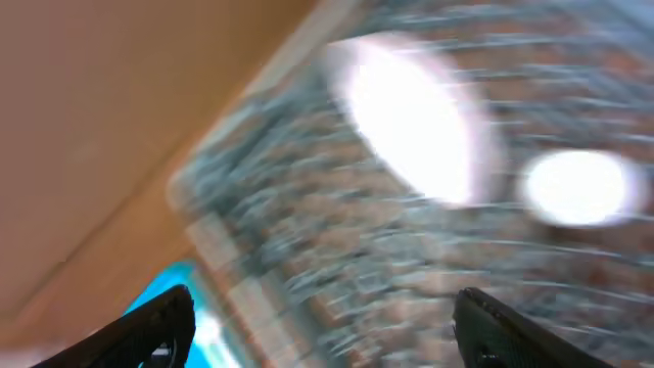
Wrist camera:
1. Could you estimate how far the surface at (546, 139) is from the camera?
357 mm
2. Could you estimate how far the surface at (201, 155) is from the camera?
423 mm
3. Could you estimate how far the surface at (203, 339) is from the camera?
514 mm
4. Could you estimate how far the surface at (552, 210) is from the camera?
346 mm
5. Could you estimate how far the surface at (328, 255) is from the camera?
444 mm
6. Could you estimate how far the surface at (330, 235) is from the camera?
445 mm
